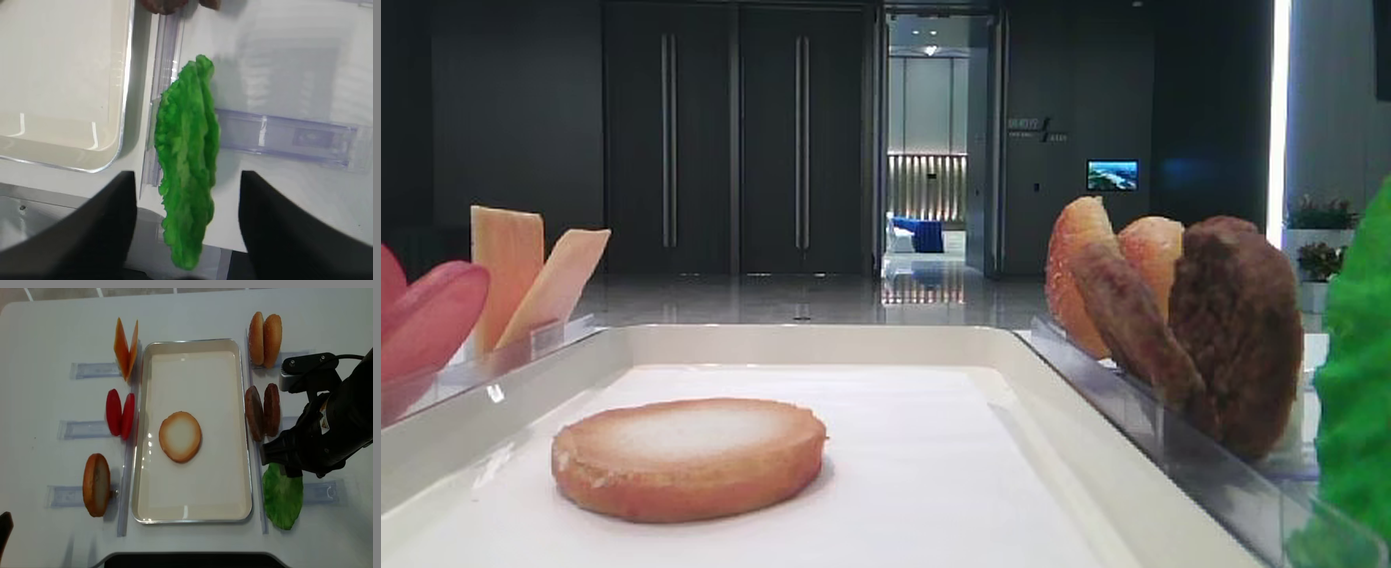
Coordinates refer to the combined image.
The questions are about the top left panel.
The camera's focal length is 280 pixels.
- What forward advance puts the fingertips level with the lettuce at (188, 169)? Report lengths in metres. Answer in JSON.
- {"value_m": 0.039}
